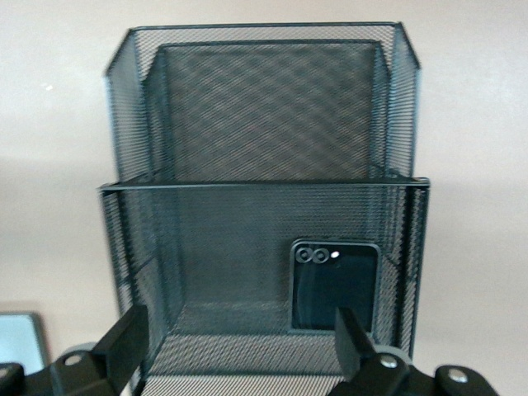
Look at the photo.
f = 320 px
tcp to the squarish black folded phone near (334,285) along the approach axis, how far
9.9 cm
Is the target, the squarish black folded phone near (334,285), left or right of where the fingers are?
right
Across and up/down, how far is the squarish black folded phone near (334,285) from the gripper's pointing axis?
right 6.9 cm, then down 2.3 cm
